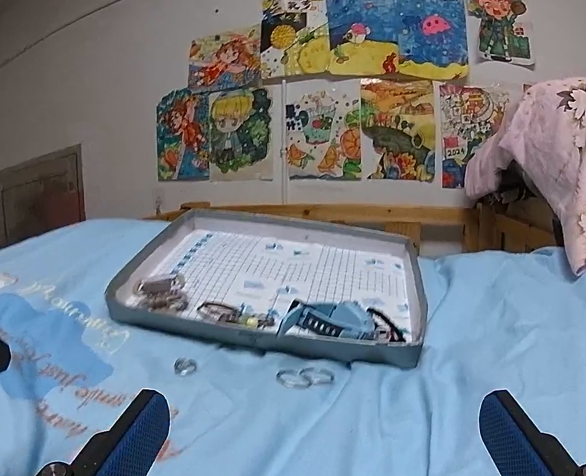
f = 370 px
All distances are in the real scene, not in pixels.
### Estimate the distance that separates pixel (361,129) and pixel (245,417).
The direct distance between pixel (361,129) and pixel (245,417) works out to 1141mm.

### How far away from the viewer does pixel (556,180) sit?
Relative to the camera, pixel (556,180) sits at a depth of 490mm.

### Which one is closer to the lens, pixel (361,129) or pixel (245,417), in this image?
Weighing pixel (361,129) against pixel (245,417) for camera distance, the nearer is pixel (245,417).

